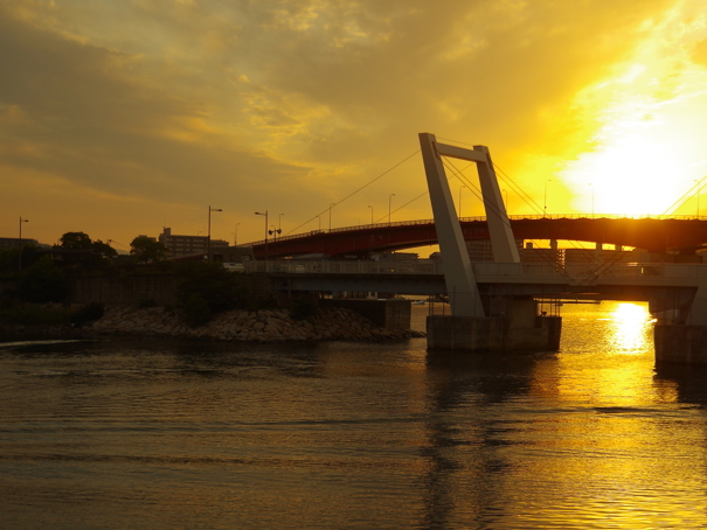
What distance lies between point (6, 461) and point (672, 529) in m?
17.0

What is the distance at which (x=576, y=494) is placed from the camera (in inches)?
709

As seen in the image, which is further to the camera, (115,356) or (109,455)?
(115,356)

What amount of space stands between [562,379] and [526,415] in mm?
14333

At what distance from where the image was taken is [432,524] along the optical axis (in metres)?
15.6

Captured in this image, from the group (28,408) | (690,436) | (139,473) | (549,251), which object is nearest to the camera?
(139,473)

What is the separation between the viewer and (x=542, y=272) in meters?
61.6

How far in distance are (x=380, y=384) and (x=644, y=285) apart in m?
24.4

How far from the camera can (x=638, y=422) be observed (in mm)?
29472

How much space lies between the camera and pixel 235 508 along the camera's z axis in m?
17.2

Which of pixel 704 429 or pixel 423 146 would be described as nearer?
pixel 704 429

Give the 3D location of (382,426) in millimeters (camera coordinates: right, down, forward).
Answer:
(1049, 5729, 28465)

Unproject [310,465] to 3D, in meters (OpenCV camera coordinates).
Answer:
(-1.13, 5.36, 21.68)

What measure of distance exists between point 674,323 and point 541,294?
12546 mm

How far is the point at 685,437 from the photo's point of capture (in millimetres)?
26057

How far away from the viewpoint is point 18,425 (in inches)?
1103

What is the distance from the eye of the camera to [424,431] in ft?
90.2

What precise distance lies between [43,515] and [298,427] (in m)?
11.9

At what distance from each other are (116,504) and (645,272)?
47.4m

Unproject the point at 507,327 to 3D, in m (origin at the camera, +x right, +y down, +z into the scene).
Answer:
(12.61, 5.12, 65.09)

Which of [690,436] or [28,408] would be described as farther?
[28,408]

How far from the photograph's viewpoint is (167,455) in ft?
75.8

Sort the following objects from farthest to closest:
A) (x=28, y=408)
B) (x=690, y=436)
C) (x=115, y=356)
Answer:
(x=115, y=356), (x=28, y=408), (x=690, y=436)
